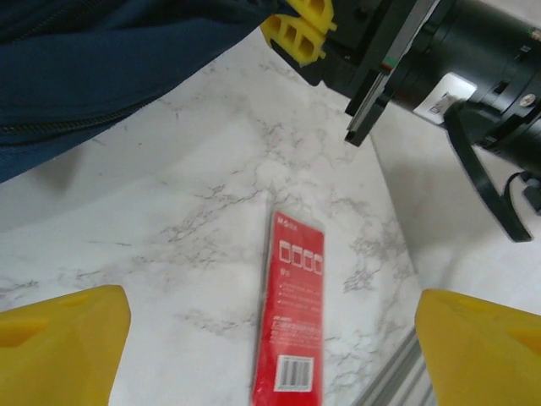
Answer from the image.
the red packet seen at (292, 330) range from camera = 0.284 m.
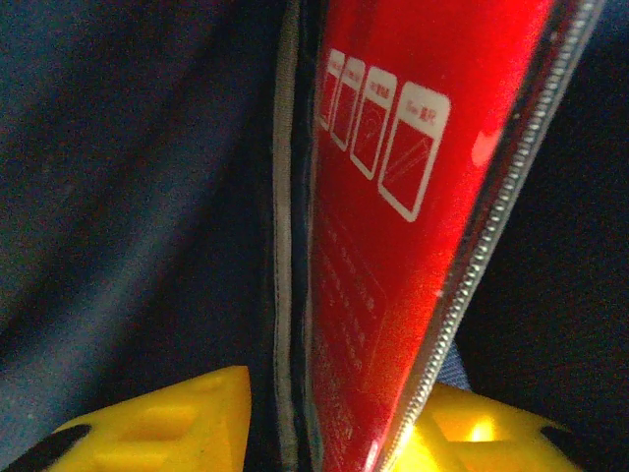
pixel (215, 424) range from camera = 0.067 m.
